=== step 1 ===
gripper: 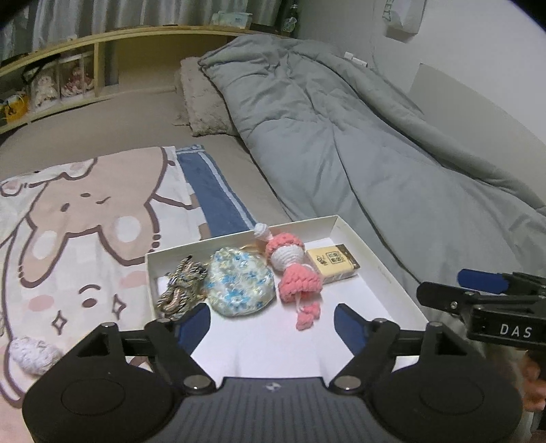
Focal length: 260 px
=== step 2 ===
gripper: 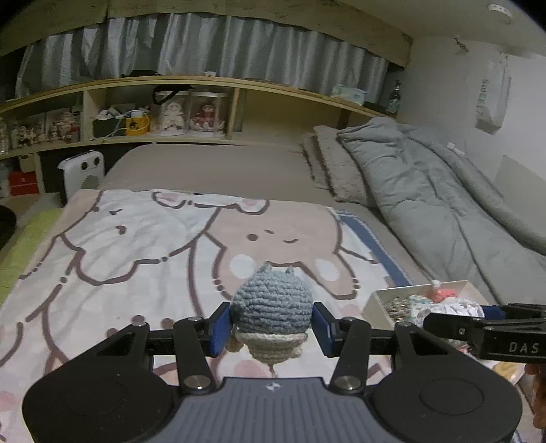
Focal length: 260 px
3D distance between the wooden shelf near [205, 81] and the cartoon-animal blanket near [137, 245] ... 82.1 cm.
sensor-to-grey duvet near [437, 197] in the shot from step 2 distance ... 69.3 cm.
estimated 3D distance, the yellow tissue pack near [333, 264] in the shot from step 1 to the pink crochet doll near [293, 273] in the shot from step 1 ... 8.0 cm.
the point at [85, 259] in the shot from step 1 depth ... 31.5 cm.
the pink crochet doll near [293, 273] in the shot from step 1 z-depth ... 32.5 cm.
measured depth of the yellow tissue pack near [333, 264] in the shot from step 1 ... 37.4 cm.
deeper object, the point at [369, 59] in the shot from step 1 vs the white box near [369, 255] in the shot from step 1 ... The point at [369, 59] in the shot from step 1.
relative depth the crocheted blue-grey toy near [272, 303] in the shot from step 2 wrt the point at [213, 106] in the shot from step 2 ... -88.5 cm.
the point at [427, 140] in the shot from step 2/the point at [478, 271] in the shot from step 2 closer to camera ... The point at [478, 271] in the shot from step 2.
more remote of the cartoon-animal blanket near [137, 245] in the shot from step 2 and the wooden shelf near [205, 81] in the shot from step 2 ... The wooden shelf.
